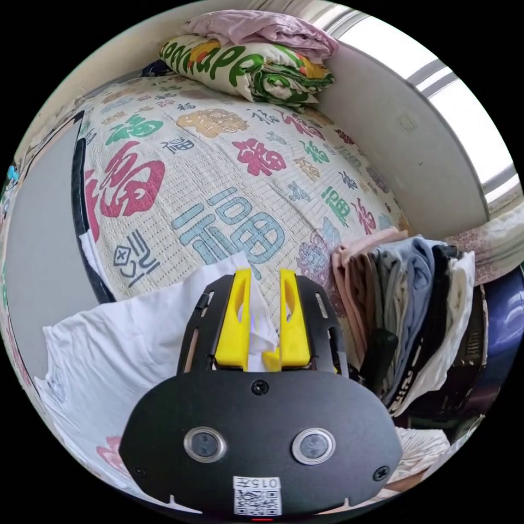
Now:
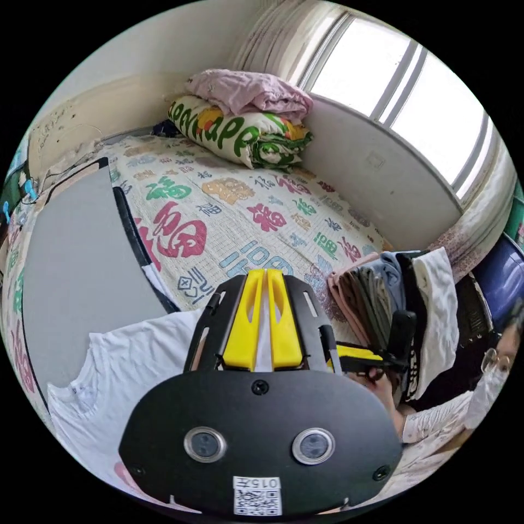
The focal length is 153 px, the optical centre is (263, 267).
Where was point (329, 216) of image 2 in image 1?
[344, 169]
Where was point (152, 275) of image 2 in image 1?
[88, 246]
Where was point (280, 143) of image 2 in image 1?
[292, 77]
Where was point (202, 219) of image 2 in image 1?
[163, 159]
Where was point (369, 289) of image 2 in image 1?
[388, 285]
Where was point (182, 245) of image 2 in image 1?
[127, 198]
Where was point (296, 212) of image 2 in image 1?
[303, 156]
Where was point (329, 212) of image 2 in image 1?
[345, 164]
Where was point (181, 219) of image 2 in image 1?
[136, 161]
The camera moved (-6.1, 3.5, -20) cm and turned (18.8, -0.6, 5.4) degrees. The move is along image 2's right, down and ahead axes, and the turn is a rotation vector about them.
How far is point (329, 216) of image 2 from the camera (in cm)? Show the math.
In image 1: (344, 169)
Lens distortion: too large to triangulate
Estimated depth ~ 105.5 cm
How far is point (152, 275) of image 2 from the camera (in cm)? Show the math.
In image 1: (88, 246)
Lens distortion: too large to triangulate
Estimated depth ~ 41.6 cm
